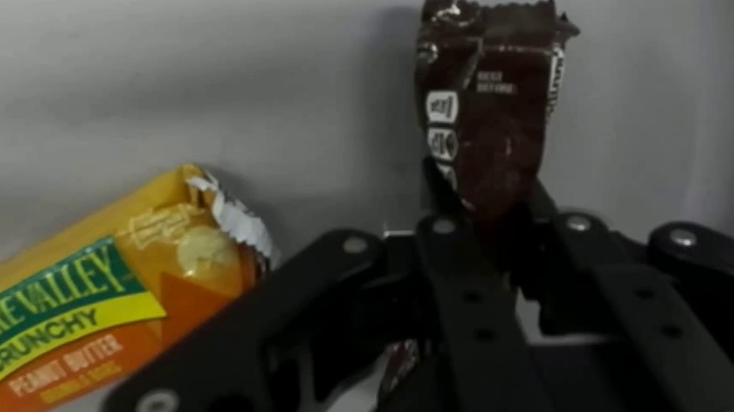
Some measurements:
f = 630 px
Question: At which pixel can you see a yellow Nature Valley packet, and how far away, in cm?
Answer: (57, 311), 15.4 centimetres

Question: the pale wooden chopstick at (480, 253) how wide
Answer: not visible

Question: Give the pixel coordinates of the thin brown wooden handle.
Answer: thin brown wooden handle not visible

